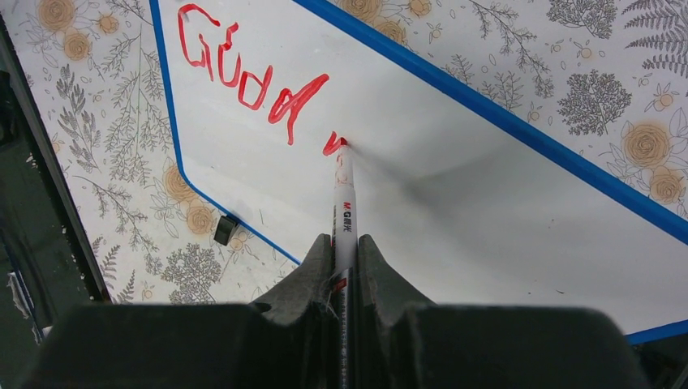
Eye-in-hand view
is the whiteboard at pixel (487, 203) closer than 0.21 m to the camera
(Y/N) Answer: Y
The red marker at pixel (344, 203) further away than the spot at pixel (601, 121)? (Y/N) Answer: N
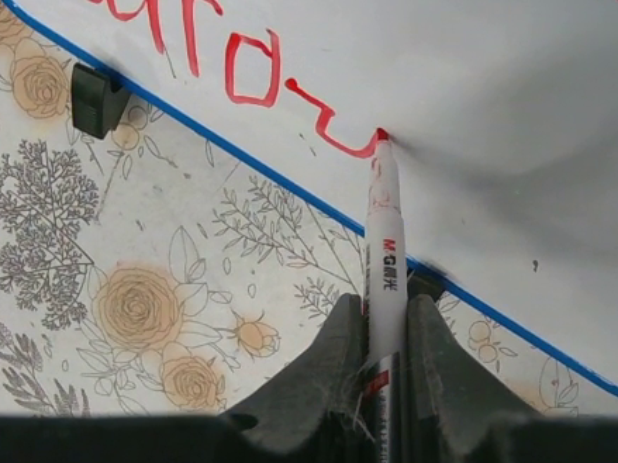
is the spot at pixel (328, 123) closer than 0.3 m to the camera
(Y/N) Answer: Y
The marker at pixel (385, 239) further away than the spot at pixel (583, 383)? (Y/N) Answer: N
